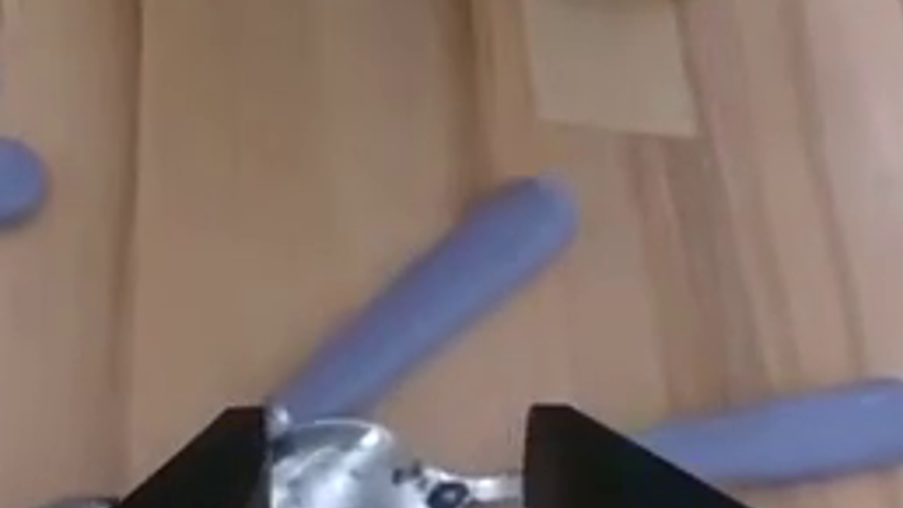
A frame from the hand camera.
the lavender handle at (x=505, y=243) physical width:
1.7 centimeters
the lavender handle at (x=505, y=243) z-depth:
24.6 centimeters
